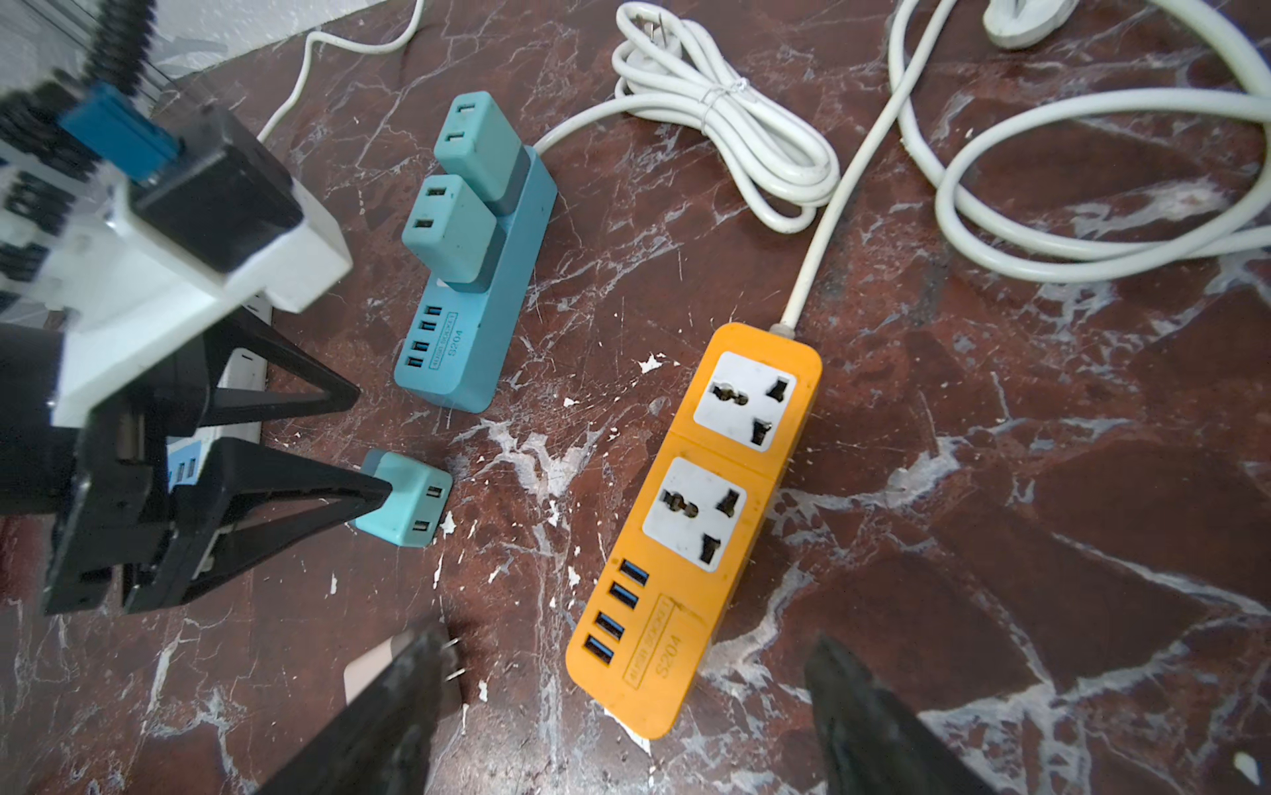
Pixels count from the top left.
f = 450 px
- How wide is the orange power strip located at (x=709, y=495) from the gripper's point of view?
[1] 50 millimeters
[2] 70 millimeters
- 1
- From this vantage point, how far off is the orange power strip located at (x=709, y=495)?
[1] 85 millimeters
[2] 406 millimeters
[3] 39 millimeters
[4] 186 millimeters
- 4
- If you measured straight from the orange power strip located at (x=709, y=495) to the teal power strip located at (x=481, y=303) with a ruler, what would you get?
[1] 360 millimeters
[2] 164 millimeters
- 2
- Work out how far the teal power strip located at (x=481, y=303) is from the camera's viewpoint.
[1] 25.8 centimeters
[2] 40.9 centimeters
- 1
